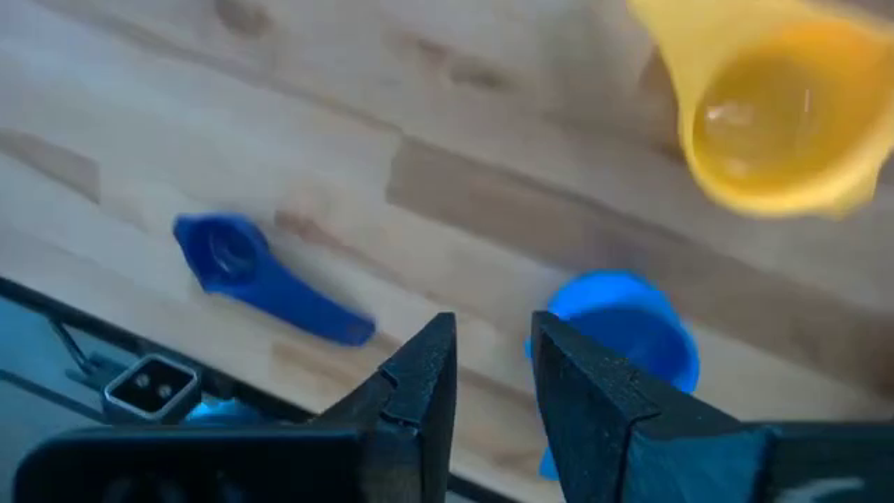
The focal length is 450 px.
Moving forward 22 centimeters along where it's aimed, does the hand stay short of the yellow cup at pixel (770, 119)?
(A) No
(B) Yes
(A) No
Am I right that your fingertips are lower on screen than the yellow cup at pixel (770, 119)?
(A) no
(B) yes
(B) yes
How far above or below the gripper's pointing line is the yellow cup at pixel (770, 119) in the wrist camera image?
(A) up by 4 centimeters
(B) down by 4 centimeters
(A) up by 4 centimeters
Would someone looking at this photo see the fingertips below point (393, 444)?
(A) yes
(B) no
(B) no
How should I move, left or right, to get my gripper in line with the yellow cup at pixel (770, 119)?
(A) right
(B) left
(A) right
